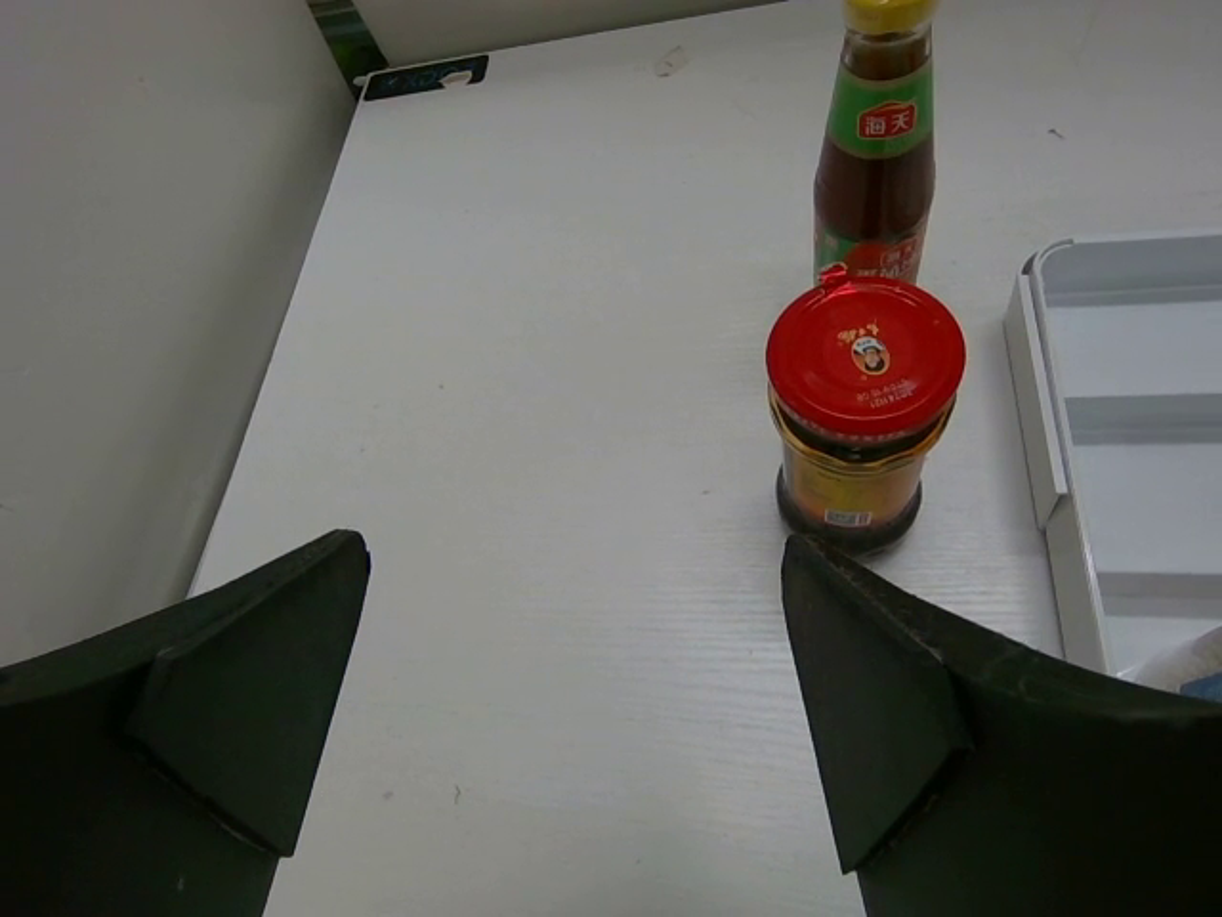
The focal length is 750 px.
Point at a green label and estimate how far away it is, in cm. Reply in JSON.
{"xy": [875, 119], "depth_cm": 29.3}
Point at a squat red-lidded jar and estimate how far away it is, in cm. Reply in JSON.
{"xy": [867, 354], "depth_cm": 25.6}
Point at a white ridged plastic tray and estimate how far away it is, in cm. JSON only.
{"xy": [1114, 319], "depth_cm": 37.4}
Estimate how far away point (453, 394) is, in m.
0.465
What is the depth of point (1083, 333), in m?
0.374
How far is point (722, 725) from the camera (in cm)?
34.1
